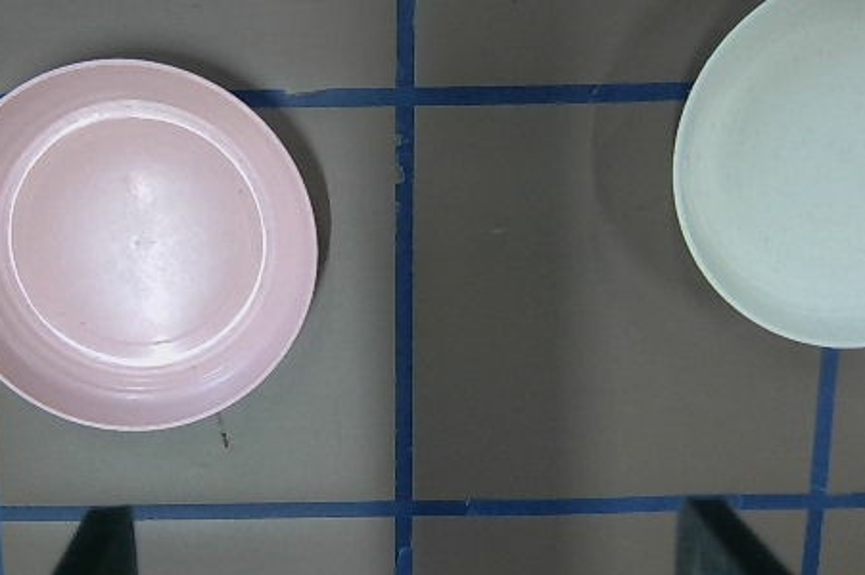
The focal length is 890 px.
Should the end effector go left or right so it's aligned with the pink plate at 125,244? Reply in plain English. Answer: With the gripper as reference, the pink plate at 125,244 sits to the left.
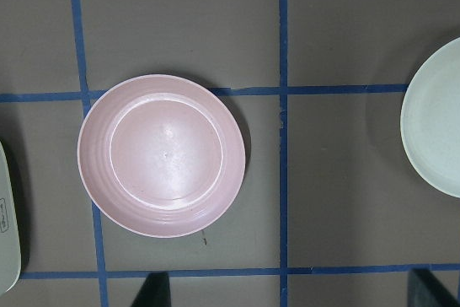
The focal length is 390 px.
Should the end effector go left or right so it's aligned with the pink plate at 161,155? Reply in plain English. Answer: With the gripper as reference, the pink plate at 161,155 sits to the left.
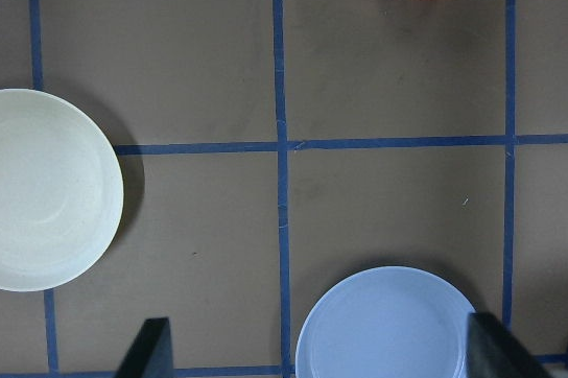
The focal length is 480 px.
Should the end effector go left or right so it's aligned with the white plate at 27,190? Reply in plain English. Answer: With the gripper as reference, the white plate at 27,190 sits to the left.
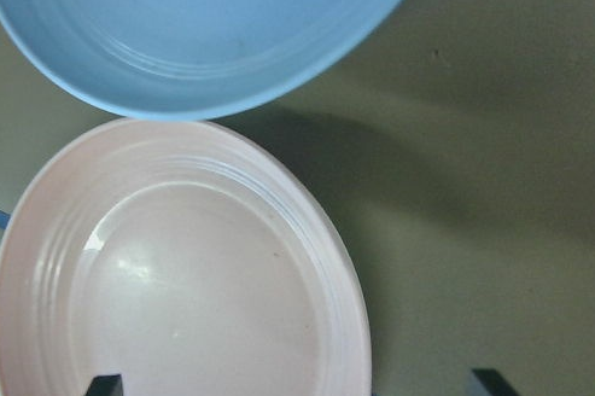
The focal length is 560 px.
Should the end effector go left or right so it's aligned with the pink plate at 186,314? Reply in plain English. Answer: With the gripper as reference, the pink plate at 186,314 sits to the left.
